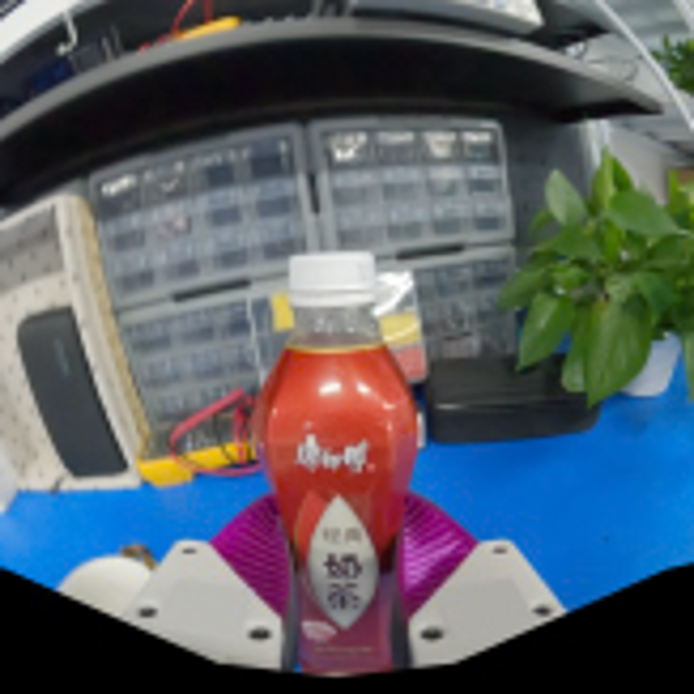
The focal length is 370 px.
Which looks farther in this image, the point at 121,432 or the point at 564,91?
the point at 564,91

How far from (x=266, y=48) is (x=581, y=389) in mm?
430

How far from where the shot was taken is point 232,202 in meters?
0.41

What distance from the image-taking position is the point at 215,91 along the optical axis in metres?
0.34

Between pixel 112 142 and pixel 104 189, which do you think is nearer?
pixel 104 189

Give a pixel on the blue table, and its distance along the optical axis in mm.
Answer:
(606, 483), 279 mm

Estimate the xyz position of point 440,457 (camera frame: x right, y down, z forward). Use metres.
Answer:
(0.102, 0.120, 0.384)

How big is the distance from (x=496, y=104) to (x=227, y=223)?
1.755 feet

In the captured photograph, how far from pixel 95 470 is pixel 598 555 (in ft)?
1.78

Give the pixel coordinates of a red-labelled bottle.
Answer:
(338, 461)

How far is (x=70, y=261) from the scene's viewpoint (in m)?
0.30

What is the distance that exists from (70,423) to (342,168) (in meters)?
0.46

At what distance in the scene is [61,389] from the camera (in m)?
0.33

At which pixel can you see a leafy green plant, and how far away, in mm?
[636, 283], 263 mm

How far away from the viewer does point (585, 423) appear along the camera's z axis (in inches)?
14.08

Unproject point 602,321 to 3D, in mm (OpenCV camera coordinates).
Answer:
(240, -22, 288)

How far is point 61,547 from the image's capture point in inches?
10.42

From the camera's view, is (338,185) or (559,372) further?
(338,185)

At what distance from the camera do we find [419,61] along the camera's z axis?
13.04 inches

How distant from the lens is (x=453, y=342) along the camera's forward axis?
51.7 centimetres

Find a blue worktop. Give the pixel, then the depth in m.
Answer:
(500, 504), 0.300 m
